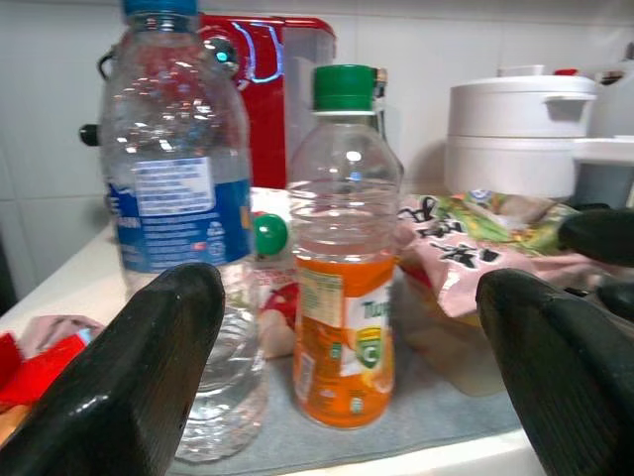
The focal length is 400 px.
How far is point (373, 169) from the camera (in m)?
0.187
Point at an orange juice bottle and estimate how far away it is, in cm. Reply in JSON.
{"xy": [344, 257], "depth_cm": 18.9}
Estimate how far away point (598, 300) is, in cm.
21.1
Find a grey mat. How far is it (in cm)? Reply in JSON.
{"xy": [396, 421], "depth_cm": 22.3}
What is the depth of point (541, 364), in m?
0.073
